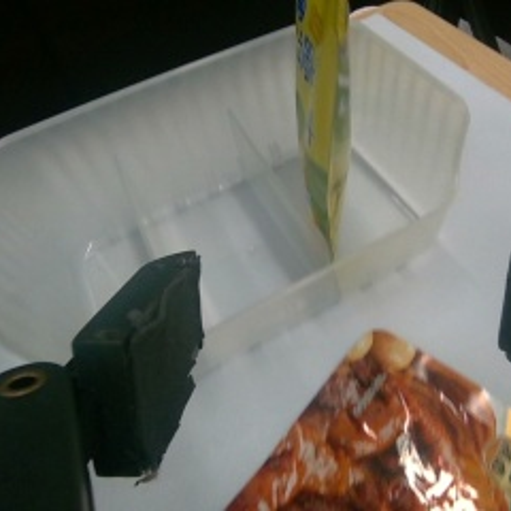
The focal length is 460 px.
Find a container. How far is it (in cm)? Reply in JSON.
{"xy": [154, 175], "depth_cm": 30.5}
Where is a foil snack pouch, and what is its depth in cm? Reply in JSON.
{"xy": [331, 94], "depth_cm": 17.4}
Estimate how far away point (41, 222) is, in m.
0.271
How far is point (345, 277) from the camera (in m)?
0.249
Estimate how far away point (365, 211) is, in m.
0.314
